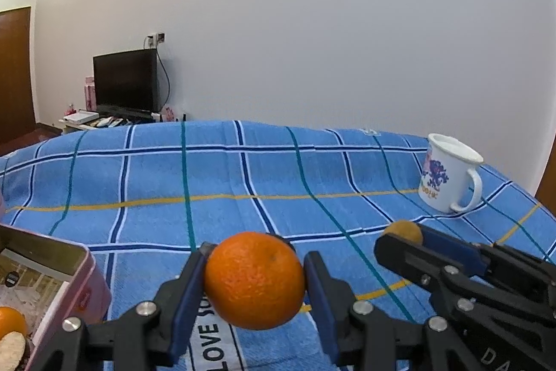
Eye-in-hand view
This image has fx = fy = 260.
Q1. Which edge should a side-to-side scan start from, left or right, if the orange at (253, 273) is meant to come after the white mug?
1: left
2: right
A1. 2: right

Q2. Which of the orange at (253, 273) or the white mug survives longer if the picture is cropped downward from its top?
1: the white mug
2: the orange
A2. 2: the orange

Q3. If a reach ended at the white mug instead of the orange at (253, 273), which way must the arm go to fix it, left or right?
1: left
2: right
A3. 1: left

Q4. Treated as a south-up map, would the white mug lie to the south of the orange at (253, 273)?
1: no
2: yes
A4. 2: yes

